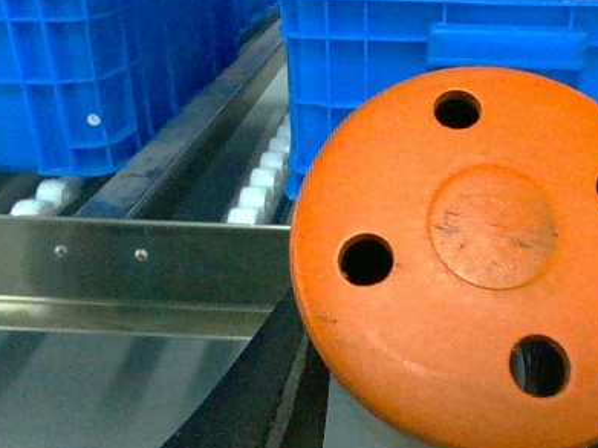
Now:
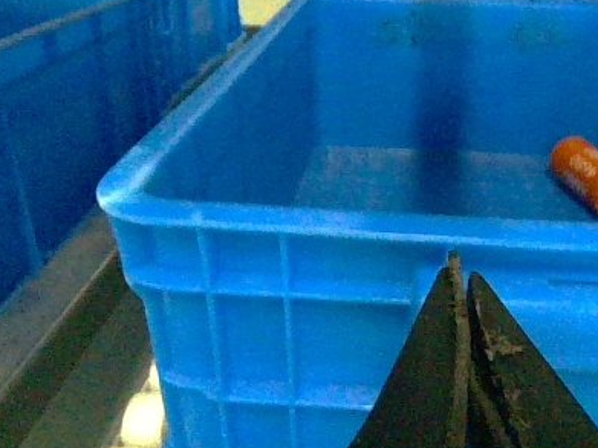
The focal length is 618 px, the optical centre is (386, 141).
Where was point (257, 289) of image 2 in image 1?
[352, 35]
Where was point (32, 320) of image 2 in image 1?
[187, 130]
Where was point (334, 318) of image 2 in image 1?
[389, 52]
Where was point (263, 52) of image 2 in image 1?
out of view
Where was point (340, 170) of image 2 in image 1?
hidden
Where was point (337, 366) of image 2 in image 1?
[390, 82]
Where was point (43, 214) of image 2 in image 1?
[177, 82]
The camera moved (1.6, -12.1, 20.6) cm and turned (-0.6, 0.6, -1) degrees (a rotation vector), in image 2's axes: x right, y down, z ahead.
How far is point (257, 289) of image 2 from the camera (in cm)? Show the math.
Same point in image 1: (352, 35)
Lens distortion: small
Corrected for the turn = (352, 35) rotated by (0.6, -0.6, 1) degrees = (347, 28)
Parallax in y = 28 − 289 = -261 px
Pixels from centre = 28 − 141 = -113 px
Depth = (focal length × move down − pixels from centre × move ahead) / parallax = (618 × (-12.1) − (-113) × 20.6) / (-261) = (-7477.8 − (-2327.8)) / (-261) = -5150 / (-261) = 19.7 cm
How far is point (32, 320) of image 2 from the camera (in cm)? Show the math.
Same point in image 1: (187, 130)
Lens distortion: small
Corrected for the turn = (187, 130) rotated by (0.6, -0.6, 1) degrees = (180, 120)
Parallax in y = 120 − 320 = -200 px
Pixels from centre = 120 − 141 = -21 px
Depth = (focal length × move down − pixels from centre × move ahead) / parallax = (618 × (-12.1) − (-21) × 20.6) / (-200) = (-7477.8 − (-432.6)) / (-200) = -7045.2 / (-200) = 35.2 cm
